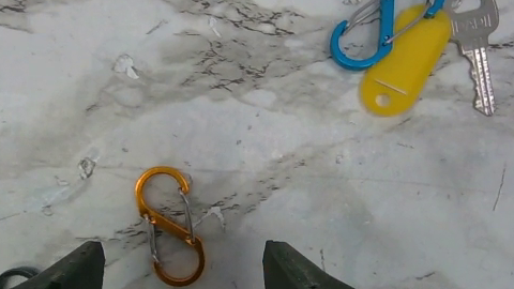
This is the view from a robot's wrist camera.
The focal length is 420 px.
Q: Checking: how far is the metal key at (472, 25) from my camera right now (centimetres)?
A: Approximately 17.4 centimetres.
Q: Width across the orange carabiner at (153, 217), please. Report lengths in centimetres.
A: Approximately 1.9 centimetres.
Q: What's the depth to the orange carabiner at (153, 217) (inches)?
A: Approximately 7.0 inches.
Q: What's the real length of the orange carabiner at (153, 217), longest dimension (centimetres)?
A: Approximately 5.1 centimetres.
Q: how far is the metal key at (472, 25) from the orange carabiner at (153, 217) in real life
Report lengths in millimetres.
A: Approximately 156 millimetres.
